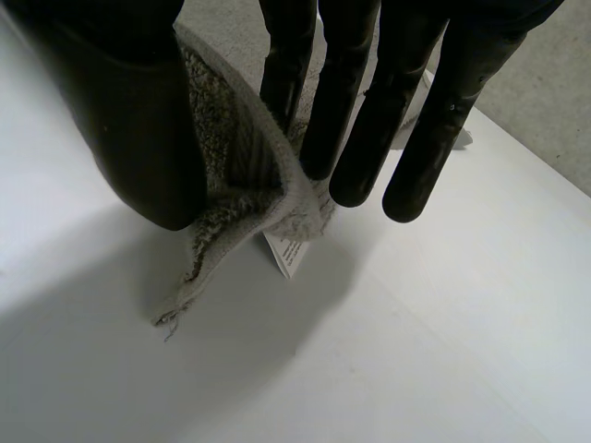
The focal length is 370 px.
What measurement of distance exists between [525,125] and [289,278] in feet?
1.953

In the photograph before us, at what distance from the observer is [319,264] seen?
0.570ft

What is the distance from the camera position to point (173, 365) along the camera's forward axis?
0.120 m

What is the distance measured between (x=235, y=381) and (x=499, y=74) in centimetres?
63.9

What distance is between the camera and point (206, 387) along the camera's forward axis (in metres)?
0.121

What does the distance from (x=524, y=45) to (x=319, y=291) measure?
0.591 m

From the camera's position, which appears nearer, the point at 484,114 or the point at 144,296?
the point at 144,296

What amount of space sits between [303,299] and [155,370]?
2.55 inches

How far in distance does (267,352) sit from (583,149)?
0.640 meters

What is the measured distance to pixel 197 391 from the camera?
11.9 centimetres

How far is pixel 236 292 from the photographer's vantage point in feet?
0.477

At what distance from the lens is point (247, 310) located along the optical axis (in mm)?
143

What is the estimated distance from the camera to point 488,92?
1.950 feet

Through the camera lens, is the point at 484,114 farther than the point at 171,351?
Yes

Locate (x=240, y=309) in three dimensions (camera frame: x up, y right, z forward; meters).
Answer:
(-0.036, -0.020, 0.142)

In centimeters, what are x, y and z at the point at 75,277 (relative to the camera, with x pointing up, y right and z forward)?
(-2.0, -7.4, 12.3)

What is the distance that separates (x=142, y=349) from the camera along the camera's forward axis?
0.392ft

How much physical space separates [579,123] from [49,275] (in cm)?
68.9

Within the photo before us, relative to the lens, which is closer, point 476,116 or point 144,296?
point 144,296

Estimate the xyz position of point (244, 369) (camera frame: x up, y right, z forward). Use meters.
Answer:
(-0.054, -0.017, 0.129)

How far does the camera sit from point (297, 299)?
0.156 m
